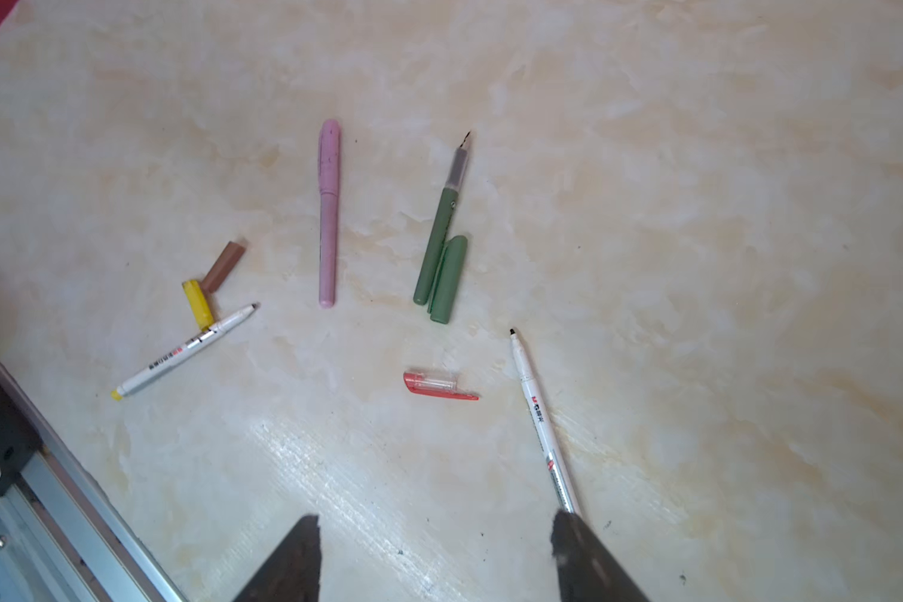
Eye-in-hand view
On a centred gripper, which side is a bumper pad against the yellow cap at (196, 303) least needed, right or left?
right
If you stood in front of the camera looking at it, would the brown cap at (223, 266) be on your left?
no
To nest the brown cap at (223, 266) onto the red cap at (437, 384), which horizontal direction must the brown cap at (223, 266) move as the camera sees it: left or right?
right
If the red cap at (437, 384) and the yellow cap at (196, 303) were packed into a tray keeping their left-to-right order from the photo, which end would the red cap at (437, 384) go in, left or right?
right
